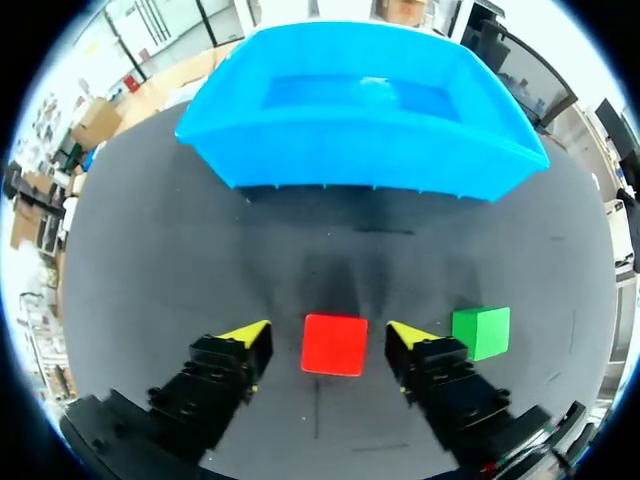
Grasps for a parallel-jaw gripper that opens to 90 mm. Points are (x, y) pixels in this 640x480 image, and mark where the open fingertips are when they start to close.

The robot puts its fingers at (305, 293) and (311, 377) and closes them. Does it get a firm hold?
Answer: Yes

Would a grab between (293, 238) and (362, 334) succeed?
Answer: No

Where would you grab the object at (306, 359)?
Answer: [[288, 333], [378, 340]]

